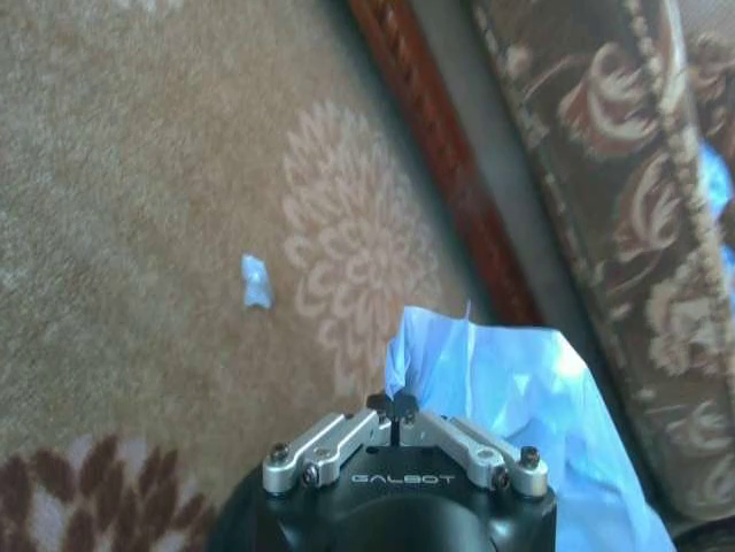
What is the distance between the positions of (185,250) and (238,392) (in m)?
0.120

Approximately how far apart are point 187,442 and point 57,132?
222 mm

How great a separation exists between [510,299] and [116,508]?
0.732 metres

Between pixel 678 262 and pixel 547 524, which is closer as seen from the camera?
pixel 547 524

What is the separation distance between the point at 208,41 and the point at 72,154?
20.7 cm

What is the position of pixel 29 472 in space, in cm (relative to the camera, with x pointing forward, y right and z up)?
(24.6, -22.8, -9.6)

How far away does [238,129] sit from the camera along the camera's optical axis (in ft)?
1.515

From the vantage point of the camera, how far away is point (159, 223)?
356 mm

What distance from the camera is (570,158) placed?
0.572 m

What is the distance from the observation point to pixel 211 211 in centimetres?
40.5

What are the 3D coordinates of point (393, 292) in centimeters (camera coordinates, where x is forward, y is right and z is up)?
(65.8, 3.5, -1.7)

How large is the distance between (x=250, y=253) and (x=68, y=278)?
0.174 m

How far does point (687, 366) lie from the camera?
709 mm

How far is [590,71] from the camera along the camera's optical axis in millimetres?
517

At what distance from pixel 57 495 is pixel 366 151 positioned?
1.858 ft

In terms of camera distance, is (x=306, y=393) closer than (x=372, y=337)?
Yes

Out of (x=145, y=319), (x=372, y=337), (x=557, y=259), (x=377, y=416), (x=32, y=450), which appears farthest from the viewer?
(x=557, y=259)

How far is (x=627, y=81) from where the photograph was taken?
0.519 meters

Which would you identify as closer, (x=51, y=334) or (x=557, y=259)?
(x=51, y=334)

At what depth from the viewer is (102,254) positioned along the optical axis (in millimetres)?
312

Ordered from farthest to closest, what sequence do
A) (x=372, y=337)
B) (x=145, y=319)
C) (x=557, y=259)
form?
(x=557, y=259), (x=372, y=337), (x=145, y=319)

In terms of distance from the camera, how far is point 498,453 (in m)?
0.130

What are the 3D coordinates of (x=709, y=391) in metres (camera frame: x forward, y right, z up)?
(0.732, 0.662, -0.165)
